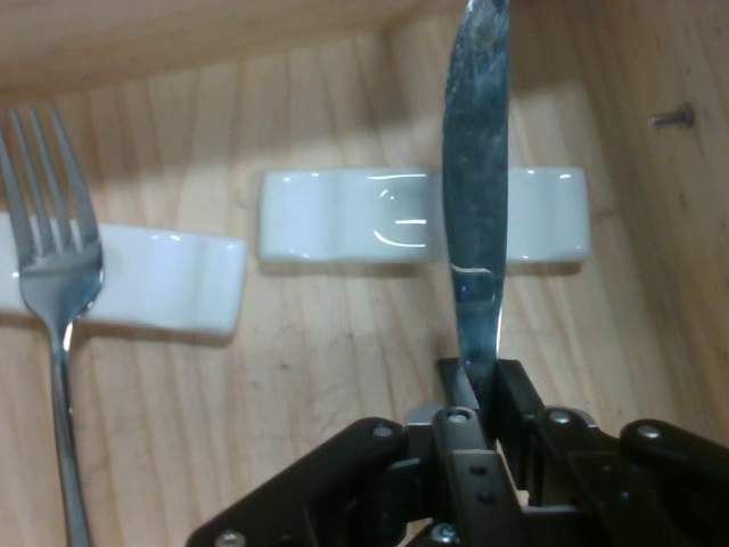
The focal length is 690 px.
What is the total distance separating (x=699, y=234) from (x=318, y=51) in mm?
150

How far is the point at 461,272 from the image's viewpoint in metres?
0.182

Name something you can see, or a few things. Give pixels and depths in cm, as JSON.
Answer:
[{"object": "fork", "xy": [51, 262], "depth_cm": 23.4}, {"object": "knife", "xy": [476, 194], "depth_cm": 17.9}]

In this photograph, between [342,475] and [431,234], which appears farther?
[431,234]

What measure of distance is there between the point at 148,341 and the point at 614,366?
0.164 m

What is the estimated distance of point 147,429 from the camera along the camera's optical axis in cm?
24.0

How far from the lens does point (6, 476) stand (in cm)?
23.7

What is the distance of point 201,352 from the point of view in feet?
0.802

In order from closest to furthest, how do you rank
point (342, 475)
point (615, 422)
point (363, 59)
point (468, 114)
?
point (342, 475) → point (468, 114) → point (615, 422) → point (363, 59)

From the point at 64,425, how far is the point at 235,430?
57 mm

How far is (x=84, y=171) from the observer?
25.5cm

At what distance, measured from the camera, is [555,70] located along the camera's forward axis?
26.2 centimetres

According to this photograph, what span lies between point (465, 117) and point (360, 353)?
0.328 ft

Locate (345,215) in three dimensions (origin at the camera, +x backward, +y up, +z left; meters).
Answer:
(-0.245, 0.020, 0.007)

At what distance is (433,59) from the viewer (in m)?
0.263

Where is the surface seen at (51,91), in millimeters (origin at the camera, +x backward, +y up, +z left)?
(-254, 66, 114)

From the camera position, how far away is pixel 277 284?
24.8cm

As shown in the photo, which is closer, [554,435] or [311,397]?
[554,435]
